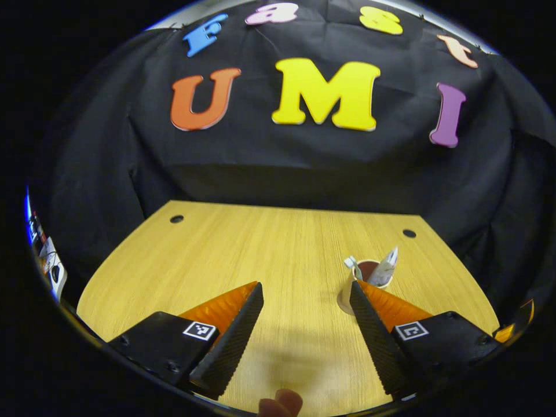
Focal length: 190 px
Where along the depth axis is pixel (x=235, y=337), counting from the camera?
72mm.

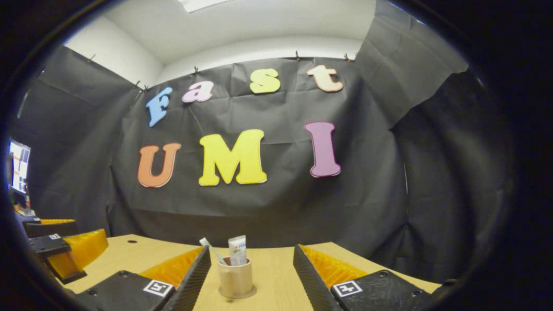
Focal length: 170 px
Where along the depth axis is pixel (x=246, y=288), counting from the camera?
263mm.

